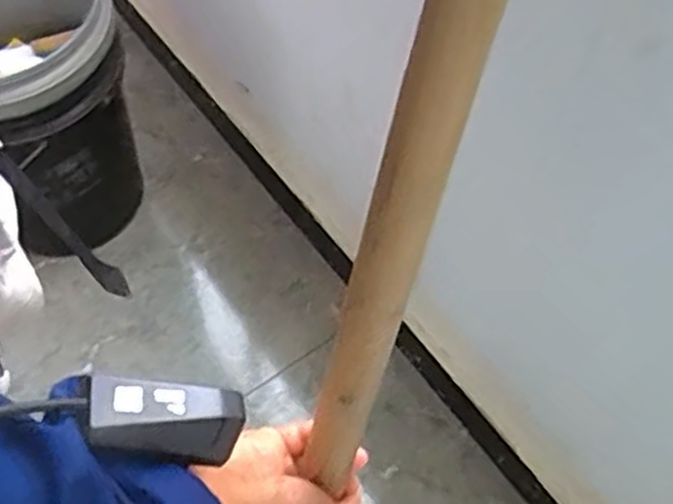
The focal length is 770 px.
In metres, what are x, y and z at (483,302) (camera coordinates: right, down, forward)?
(0.178, 0.061, 0.934)

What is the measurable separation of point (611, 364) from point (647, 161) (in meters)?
0.262

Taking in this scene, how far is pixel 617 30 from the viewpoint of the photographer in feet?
1.923

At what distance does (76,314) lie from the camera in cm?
123.1

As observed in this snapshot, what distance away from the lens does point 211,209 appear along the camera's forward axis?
4.456 ft

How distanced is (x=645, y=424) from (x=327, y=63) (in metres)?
0.542

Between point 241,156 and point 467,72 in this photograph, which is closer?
point 467,72

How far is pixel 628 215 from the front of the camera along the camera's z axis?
68.5 centimetres

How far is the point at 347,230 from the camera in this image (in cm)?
115.1

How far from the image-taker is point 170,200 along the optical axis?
1.372 metres

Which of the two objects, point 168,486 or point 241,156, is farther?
point 241,156

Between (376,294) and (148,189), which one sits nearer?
(376,294)

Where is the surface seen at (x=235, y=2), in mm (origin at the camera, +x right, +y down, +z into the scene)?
(-144, -354, 1080)

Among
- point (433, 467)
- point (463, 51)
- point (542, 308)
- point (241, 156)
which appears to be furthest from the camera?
point (241, 156)

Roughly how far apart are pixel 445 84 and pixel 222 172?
113.5 centimetres

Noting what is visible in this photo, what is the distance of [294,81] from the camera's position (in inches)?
41.06

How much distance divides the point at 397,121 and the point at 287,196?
999mm

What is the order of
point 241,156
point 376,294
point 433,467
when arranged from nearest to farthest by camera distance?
point 376,294 < point 433,467 < point 241,156

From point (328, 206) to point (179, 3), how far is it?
1.386ft

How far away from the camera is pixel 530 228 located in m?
0.806

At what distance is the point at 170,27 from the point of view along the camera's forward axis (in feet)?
4.407

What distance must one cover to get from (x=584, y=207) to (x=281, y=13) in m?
0.472

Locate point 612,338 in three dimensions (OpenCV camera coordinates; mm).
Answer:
(279, 87, 784)
